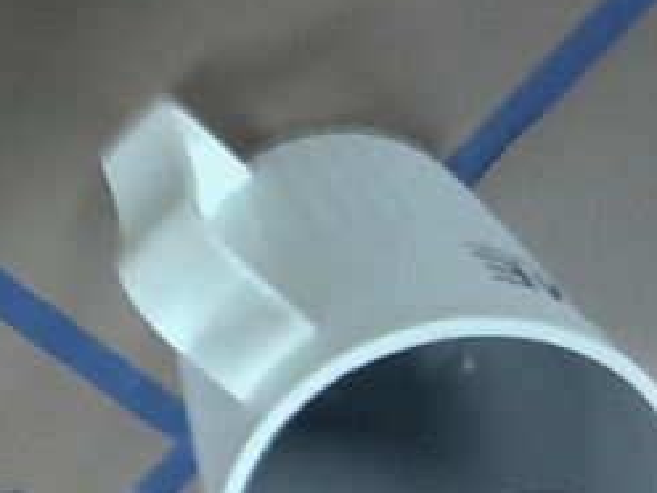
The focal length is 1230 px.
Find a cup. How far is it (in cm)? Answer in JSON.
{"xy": [393, 377], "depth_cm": 29.0}
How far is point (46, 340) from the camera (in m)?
0.29
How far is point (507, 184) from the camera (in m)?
0.29
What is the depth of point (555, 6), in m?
0.27
